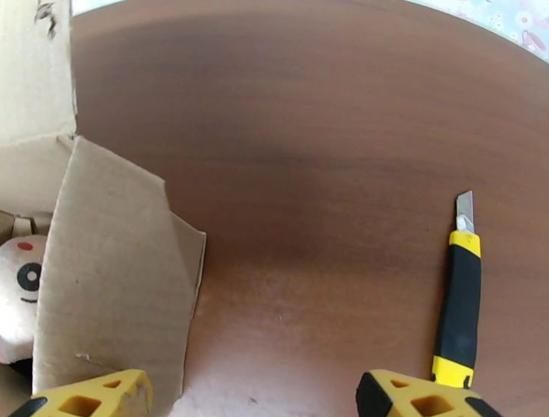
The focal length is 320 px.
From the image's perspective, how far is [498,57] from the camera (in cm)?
28.6

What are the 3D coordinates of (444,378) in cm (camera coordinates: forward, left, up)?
(18.0, -12.9, -12.4)

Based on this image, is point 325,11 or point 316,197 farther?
point 325,11

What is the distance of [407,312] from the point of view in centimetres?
21.1

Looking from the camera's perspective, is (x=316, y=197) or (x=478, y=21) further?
(x=478, y=21)

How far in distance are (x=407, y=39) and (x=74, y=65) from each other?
1.335 ft

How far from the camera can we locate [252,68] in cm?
28.0

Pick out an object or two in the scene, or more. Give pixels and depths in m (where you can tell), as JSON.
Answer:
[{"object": "doll", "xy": [5, 289]}, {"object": "knife", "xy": [458, 304], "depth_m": 0.197}]

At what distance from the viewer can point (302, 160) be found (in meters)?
0.249

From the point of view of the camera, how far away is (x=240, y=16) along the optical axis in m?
0.306

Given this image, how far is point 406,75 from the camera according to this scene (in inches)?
10.73

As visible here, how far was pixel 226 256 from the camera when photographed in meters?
0.229

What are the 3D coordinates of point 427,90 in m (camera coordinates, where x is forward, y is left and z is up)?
(0.267, -0.153, 0.119)

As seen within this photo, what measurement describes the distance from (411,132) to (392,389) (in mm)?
237

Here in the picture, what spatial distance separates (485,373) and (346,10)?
0.400 metres

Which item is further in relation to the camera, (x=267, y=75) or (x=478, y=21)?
(x=478, y=21)

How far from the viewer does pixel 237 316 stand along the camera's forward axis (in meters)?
0.216

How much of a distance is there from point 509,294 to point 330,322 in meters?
0.172
